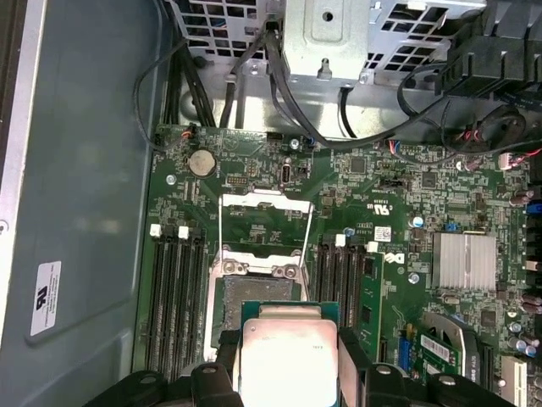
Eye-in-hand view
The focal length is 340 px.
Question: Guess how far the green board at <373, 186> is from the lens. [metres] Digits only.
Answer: 0.267

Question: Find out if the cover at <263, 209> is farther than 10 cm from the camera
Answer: yes

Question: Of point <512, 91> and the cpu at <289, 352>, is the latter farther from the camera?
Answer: no

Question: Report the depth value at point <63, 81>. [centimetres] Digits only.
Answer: 14.2

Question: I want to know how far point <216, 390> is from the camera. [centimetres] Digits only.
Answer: 9.3

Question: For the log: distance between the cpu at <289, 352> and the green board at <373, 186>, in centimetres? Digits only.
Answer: 16.3

